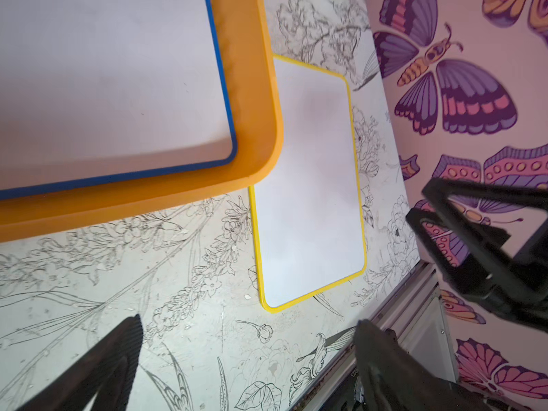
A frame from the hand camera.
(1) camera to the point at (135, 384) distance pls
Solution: ~19 centimeters
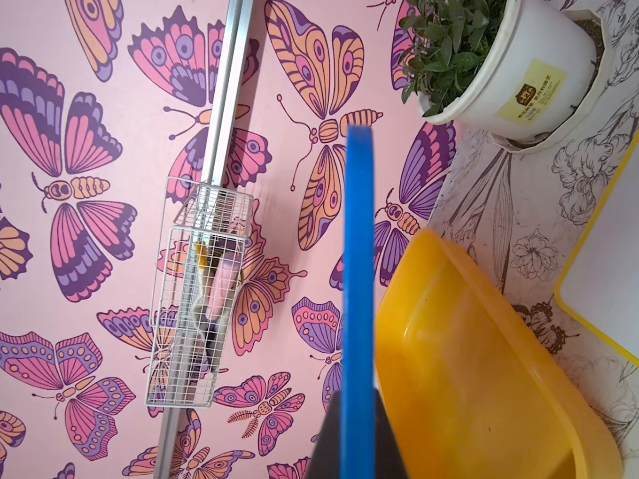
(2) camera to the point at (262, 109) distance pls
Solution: ~51 centimeters
